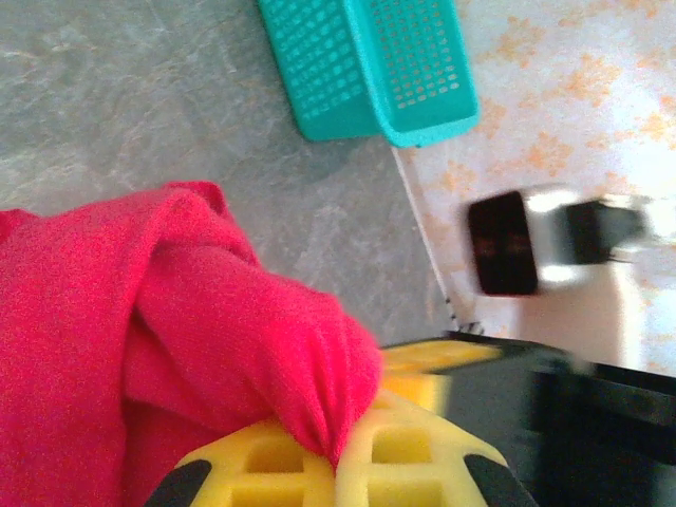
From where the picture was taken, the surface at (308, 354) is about 76 mm away.
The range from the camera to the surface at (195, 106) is 312 mm.
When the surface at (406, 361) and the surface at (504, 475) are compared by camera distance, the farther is the surface at (406, 361).
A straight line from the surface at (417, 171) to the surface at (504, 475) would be 605 mm long.
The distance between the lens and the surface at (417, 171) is 632 mm.
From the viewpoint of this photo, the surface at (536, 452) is 132 mm away.
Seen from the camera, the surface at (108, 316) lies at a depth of 104 mm.
